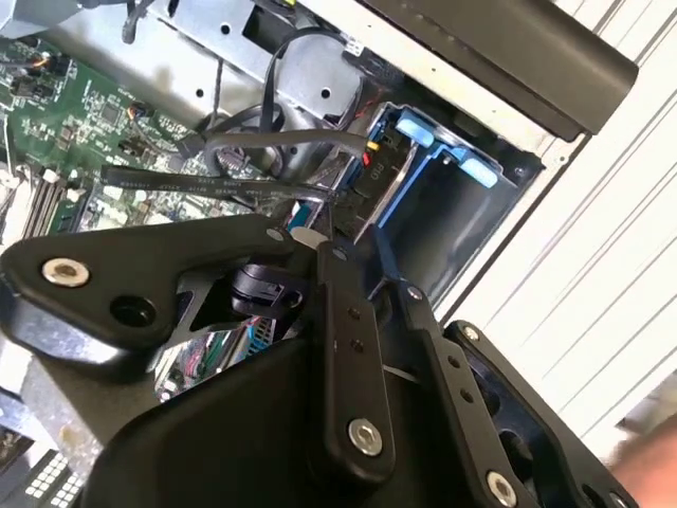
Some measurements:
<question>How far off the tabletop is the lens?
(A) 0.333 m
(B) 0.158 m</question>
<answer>(A) 0.333 m</answer>
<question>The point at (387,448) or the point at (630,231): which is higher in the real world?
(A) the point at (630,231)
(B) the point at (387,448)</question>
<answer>(B) the point at (387,448)</answer>
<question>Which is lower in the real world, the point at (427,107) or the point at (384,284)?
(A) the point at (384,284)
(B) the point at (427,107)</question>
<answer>(B) the point at (427,107)</answer>
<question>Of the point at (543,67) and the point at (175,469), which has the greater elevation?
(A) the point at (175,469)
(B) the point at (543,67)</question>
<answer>(A) the point at (175,469)</answer>
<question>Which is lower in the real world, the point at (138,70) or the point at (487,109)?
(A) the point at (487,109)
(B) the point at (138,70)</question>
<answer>(B) the point at (138,70)</answer>
